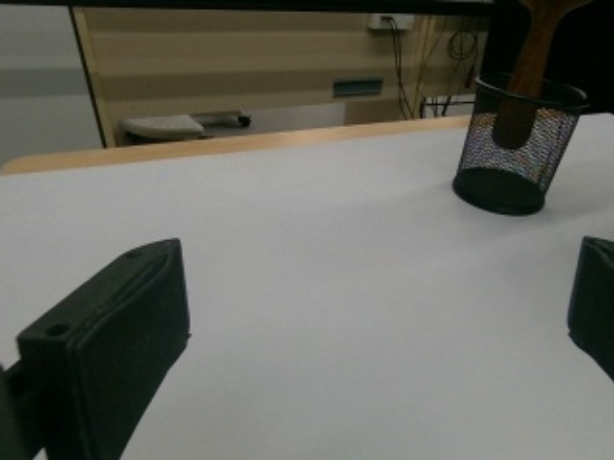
Of the two, the point at (486, 273) and the point at (235, 100), the farther is the point at (235, 100).
The straight-line distance between the point at (486, 273) and the point at (501, 294) is 0.02 meters.
Looking at the point at (311, 50) and the point at (384, 294), what sits nearer the lens is the point at (384, 294).
Ranking the point at (501, 294) and the point at (164, 106) by depth, the farther comes out as the point at (164, 106).
The point at (215, 62) lies at roughly 1.35 meters from the camera.
Measured point to point, the point at (164, 106) and the point at (235, 100) are 0.23 meters apart.
